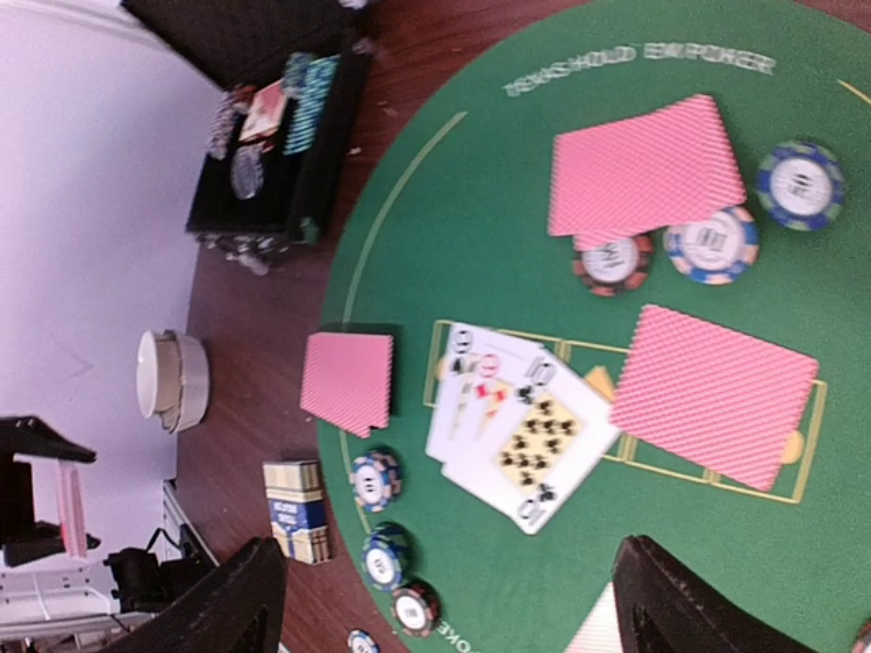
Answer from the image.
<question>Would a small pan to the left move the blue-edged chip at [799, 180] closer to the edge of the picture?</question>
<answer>Yes.</answer>
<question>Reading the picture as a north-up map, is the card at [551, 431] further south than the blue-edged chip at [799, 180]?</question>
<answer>Yes.</answer>
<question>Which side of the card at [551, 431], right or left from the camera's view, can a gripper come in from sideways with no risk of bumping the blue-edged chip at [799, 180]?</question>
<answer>Left.</answer>
